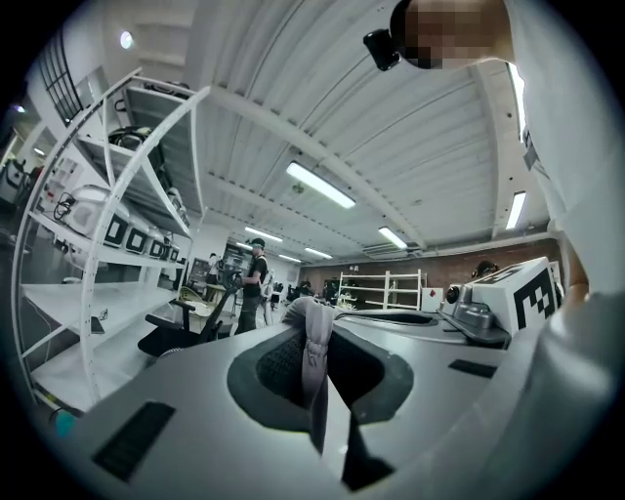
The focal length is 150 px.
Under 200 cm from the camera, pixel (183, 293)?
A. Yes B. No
B.
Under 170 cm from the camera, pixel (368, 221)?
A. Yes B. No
B.
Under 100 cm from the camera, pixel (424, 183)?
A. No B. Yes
A.
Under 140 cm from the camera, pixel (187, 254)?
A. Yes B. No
B.
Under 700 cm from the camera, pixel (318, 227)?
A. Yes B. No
A.
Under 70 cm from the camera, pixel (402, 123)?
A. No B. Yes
A.
